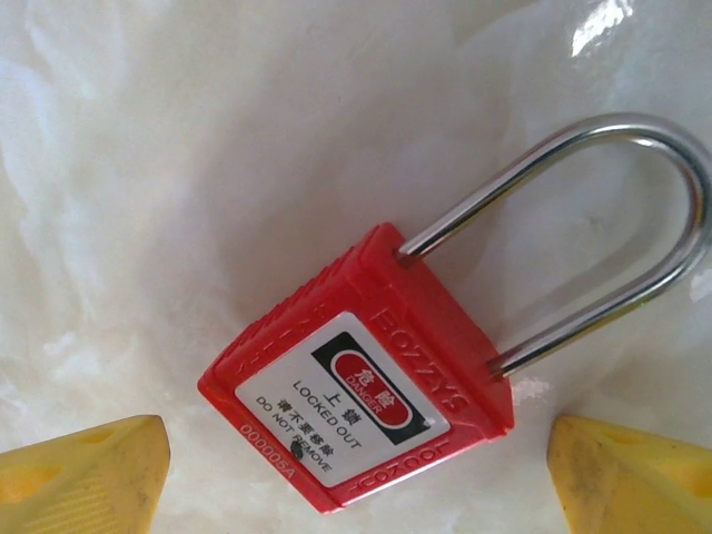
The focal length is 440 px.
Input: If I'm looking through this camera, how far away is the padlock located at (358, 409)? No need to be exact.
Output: 8 cm
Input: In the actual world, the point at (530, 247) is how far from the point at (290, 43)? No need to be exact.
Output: 6 cm
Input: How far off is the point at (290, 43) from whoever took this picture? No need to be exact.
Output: 7 cm
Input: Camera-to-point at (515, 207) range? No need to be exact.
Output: 8 cm
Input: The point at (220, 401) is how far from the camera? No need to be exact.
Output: 8 cm
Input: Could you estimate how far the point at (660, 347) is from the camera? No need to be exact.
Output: 8 cm
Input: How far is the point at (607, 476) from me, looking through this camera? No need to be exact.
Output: 7 cm
